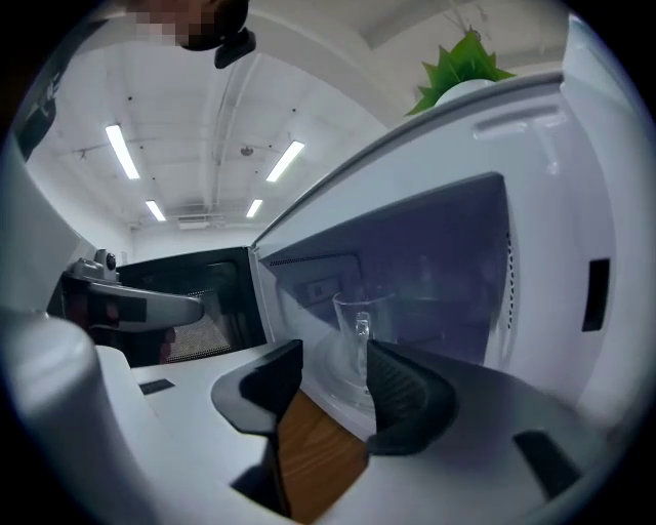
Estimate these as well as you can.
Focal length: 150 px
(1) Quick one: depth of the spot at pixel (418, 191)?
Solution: Depth: 0.058 m.
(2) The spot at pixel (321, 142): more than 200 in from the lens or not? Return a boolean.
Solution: false
